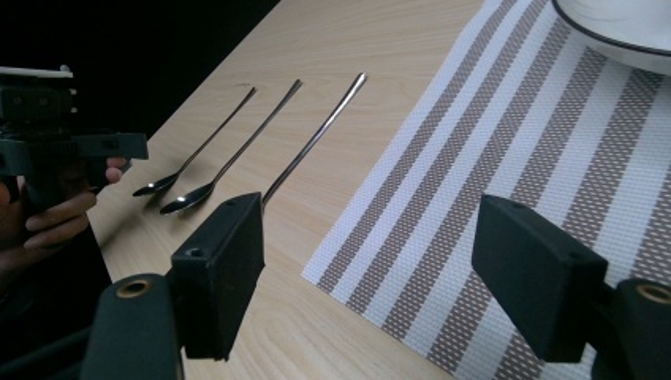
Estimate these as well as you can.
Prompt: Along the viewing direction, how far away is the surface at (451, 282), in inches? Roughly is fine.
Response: ~5 in

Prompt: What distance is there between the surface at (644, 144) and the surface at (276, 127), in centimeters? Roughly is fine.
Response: ~26 cm

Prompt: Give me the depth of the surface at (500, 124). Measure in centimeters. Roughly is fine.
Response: ~17 cm

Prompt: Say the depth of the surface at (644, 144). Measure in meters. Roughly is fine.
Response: ~0.13 m

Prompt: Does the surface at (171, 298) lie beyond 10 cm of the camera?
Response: no

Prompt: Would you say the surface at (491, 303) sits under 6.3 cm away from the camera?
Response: no

